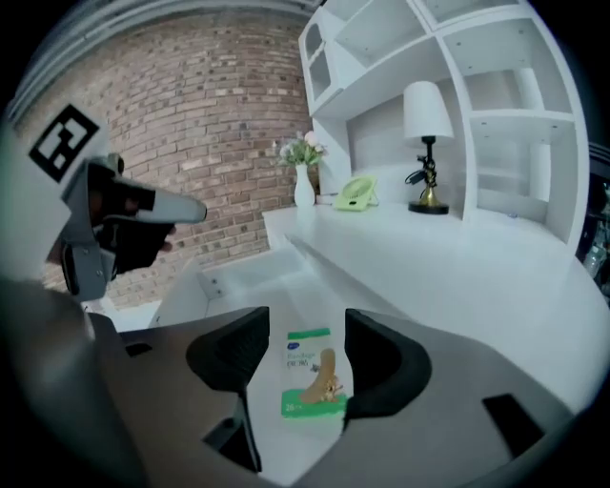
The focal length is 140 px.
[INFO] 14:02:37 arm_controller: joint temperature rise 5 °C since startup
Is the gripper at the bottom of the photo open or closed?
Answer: Open
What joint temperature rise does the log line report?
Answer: 5 °C
When you look at this photo, can you tell me which of the two, pixel [289, 321] or the open drawer at [243, 276], is positioned farther away from the camera that took it?
Answer: the open drawer at [243, 276]
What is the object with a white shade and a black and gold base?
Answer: It is a table lamp.
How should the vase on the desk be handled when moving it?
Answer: Gently, keeping it upright
